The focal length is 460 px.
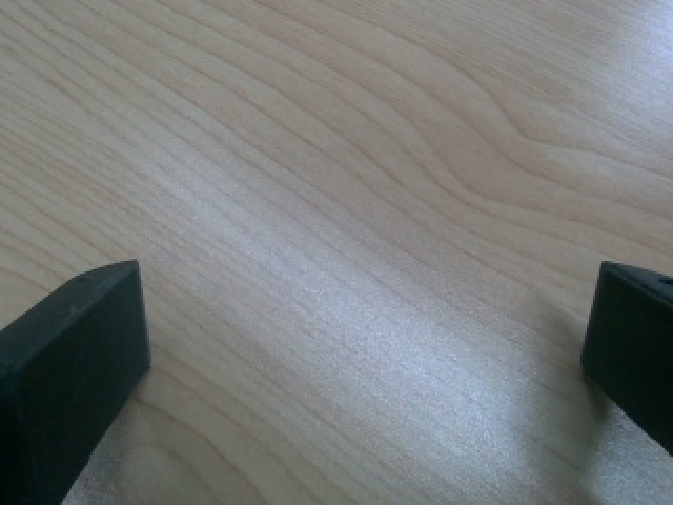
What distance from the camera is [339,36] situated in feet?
0.470

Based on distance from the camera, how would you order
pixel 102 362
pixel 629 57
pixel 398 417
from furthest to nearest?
pixel 629 57, pixel 398 417, pixel 102 362

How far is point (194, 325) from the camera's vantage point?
0.330ft

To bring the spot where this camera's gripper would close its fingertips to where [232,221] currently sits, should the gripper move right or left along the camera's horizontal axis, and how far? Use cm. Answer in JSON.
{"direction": "left", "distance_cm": 3.1}

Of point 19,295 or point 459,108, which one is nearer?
point 19,295

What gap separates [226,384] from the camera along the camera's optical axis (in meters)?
0.095

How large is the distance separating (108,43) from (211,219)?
0.076m

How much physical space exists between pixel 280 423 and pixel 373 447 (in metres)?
0.019

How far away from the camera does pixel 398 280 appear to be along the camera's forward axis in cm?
10.7

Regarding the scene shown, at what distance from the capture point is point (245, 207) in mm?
114

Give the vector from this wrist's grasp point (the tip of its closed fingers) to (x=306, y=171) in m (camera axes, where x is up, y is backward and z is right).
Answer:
(0.028, -0.007, -0.014)

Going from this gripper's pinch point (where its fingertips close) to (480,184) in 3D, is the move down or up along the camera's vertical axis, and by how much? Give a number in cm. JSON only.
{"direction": "up", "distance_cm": 2.4}

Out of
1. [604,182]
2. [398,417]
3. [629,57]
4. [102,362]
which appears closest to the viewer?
[102,362]

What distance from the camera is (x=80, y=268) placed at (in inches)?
4.17

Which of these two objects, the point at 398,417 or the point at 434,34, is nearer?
the point at 398,417

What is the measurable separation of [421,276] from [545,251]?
3.1 centimetres

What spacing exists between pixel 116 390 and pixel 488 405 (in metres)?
0.071

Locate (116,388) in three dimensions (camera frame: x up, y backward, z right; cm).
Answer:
(-2.2, -7.4, -3.6)

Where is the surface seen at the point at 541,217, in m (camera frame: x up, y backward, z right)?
(0.009, -0.115, 0.051)

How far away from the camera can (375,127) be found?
0.127 metres

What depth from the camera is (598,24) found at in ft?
0.486

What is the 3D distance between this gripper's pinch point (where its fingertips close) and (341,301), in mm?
11

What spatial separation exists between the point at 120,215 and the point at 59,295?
48mm

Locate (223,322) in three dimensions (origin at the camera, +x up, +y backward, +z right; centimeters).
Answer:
(-1.6, -10.1, -2.5)

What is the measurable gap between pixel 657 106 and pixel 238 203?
122mm

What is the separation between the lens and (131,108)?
12.9 centimetres

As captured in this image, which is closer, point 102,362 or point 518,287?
point 102,362
